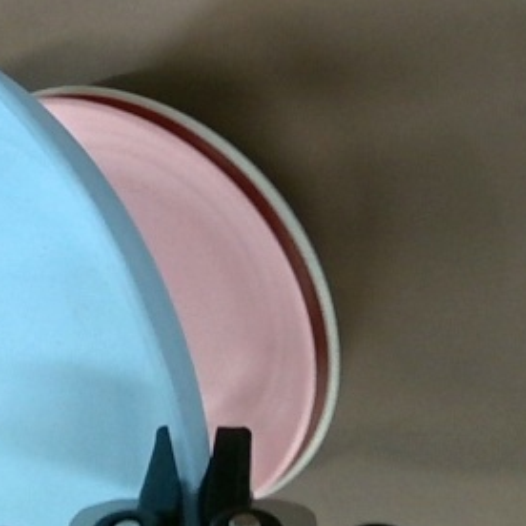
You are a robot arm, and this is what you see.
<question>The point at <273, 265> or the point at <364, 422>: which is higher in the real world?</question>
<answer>It's the point at <273, 265>.</answer>
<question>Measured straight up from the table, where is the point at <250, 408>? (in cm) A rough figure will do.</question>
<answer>It's 3 centimeters up.</answer>
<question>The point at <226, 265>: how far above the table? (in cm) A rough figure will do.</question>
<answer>Its height is 3 centimeters.</answer>
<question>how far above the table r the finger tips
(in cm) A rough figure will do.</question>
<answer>The tips are 14 centimeters up.</answer>
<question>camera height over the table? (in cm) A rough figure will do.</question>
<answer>It's 25 centimeters up.</answer>
